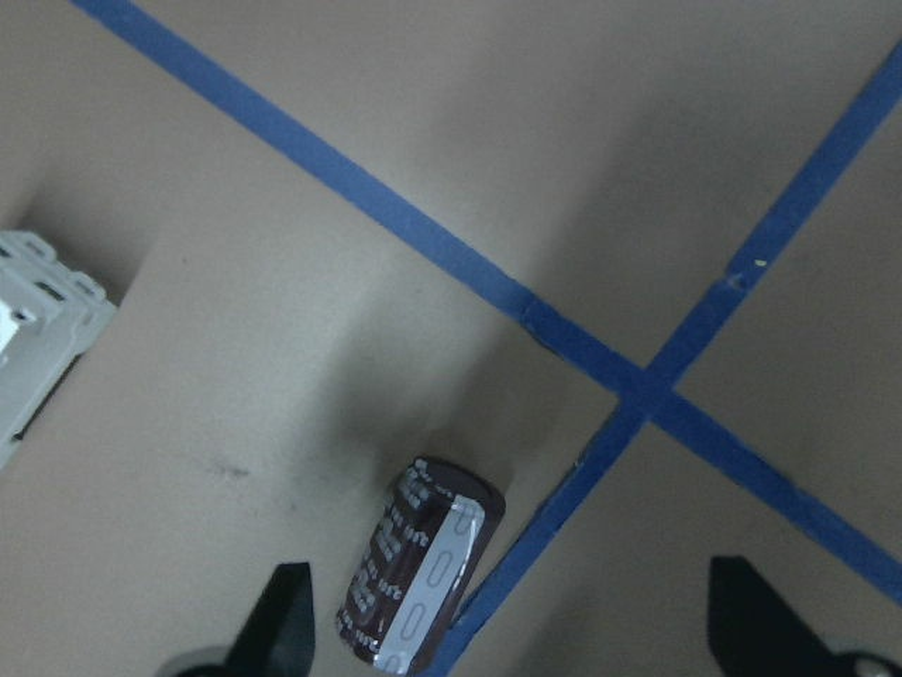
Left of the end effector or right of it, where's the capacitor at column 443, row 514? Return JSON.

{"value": "left"}

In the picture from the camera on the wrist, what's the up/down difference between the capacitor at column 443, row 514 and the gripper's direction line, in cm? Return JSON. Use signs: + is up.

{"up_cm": 0.9}

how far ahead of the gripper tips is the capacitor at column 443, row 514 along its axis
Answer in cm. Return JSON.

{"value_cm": 1.8}

